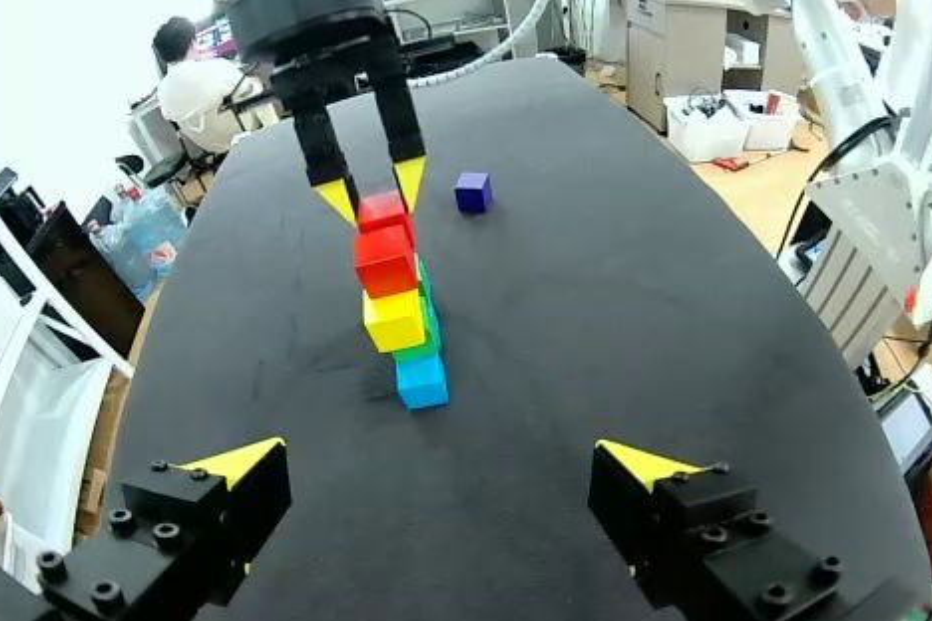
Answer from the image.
the purple cube at pixel (472, 194)/the free blue cube at pixel (421, 375) closer to camera: The free blue cube.
the yellow cube at pixel (393, 319) est. width: 34mm.
distance between the yellow cube at pixel (393, 319) and the free blue cube at pixel (421, 375): 56mm.
true width of the red cube at pixel (385, 249): 34mm.
the red cube at pixel (385, 249) distance from the purple cube at pixel (472, 194): 205mm.
